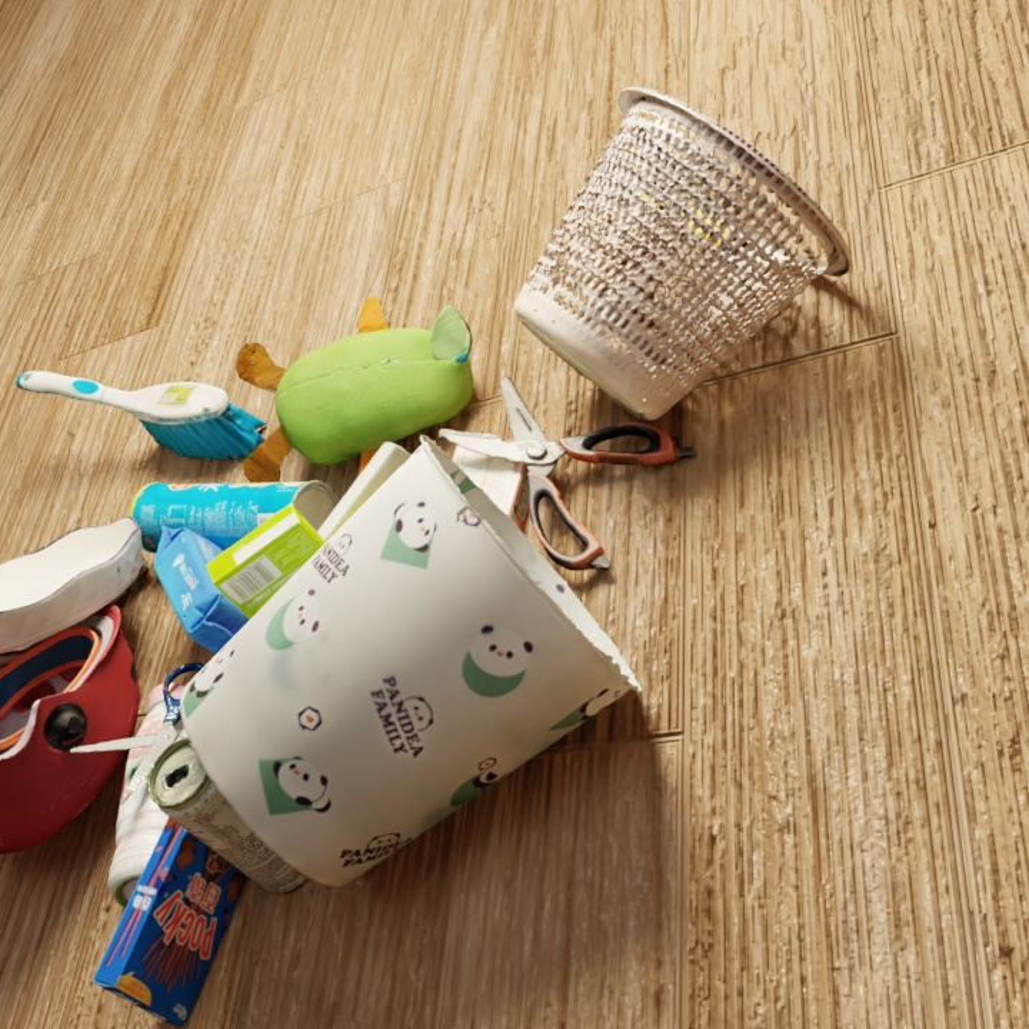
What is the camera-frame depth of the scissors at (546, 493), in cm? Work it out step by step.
Edges: (438, 431), (607, 554)
Physical span across the line of sight ≈ 17.1 cm
Span in pixels = √((607 - 438)² + (554 - 431)²) = 209 px
Focal length ≈ 1310 px
Depth = focal length · physical span / span in pixels = 1310 · 17.1 / 209 = 107.2 cm
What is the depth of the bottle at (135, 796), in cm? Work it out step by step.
Edges: (158, 687), (121, 905)
Physical span across the line of sight ≈ 18.2 cm
Span in pixels = √((158 - 121)² + (905 - 687)²) = 221 px
Depth = focal length · physical span / span in pixels = 1310 · 18.2 / 221 = 107.9 cm
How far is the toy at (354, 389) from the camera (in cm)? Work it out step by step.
Edges: (244, 464), (472, 377)
Physical span across the line of sight ≈ 23.0 cm
Span in pixels = √((472 - 244)² + (464 - 377)²) = 244 px
Depth = focal length · physical span / span in pixels = 1310 · 23.0 / 244 = 123.5 cm
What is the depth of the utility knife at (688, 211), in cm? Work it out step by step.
Edges: (623, 189), (738, 227)
Physical span across the line of sight ≈ 11.2 cm
Span in pixels = √((738 - 623)² + (227 - 189)²) = 121 px
Depth = focal length · physical span / span in pixels = 1310 · 11.2 / 121 = 121.3 cm
